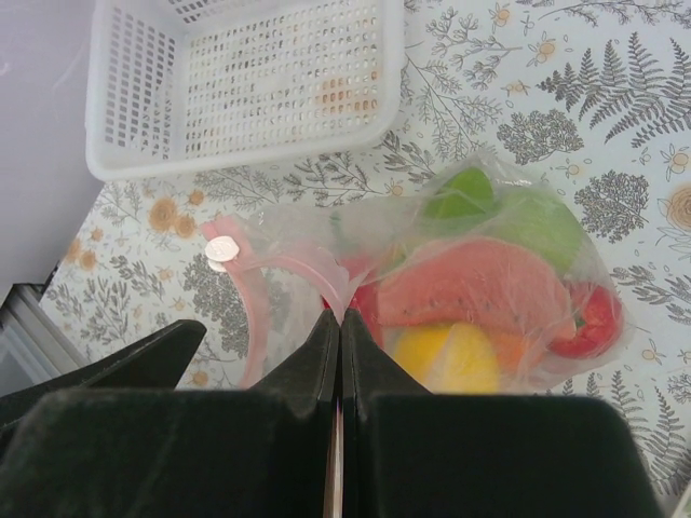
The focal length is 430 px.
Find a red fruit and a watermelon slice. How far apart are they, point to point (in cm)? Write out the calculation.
Red fruit: at (598, 318), depth ≈ 30.4 cm
Watermelon slice: at (488, 283), depth ≈ 29.0 cm
Difference in the image plane ≈ 8.9 cm
Depth difference = 30.4 − 29.0 = 1.4 cm
Total distance = √(difference in the image plane² + depth difference²) = √(8.9² + 1.4²) = 9.0 cm
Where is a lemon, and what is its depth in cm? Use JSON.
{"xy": [449, 358], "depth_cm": 27.7}
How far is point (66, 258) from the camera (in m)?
0.602
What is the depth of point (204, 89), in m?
0.537
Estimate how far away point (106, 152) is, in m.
0.461
